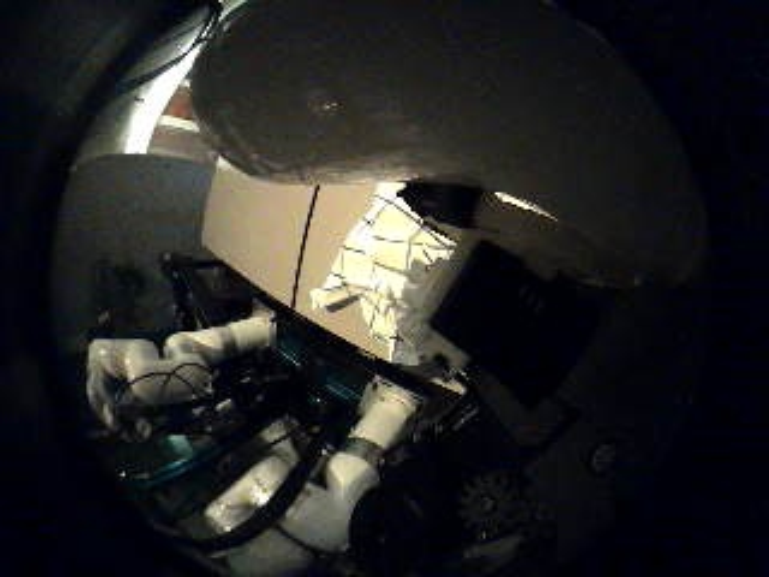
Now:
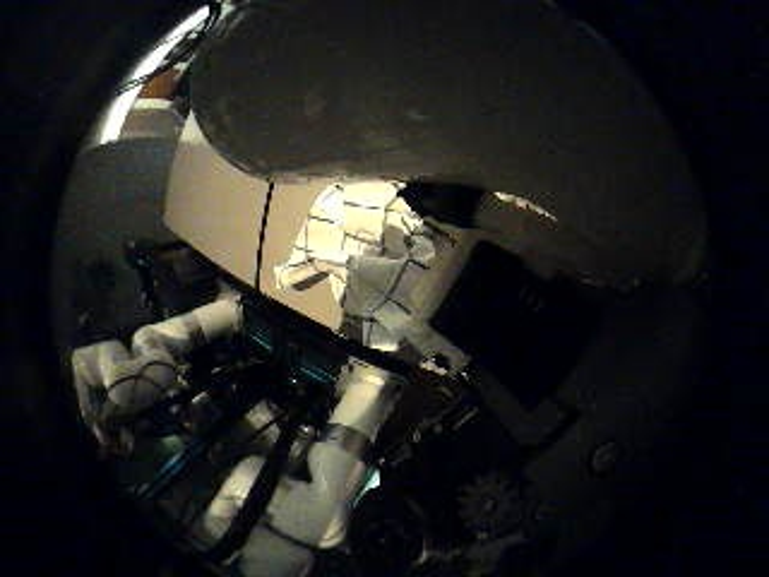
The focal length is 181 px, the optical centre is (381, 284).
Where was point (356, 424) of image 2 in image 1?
[376, 439]
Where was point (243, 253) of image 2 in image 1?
[281, 274]
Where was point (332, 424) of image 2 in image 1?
[353, 438]
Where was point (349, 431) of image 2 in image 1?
[369, 445]
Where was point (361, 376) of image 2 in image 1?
[384, 395]
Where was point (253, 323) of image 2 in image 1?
[286, 341]
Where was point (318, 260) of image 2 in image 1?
[351, 285]
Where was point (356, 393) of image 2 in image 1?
[378, 410]
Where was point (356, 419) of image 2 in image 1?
[376, 434]
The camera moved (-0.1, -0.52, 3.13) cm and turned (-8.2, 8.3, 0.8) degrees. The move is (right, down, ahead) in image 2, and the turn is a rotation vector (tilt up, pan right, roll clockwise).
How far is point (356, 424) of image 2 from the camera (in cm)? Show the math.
In image 1: (376, 439)
Lens distortion: too large to triangulate
Depth by eye: about 27.0 cm
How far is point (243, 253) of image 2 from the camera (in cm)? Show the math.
In image 1: (281, 274)
Lens distortion: too large to triangulate
Depth by eye: about 32.6 cm
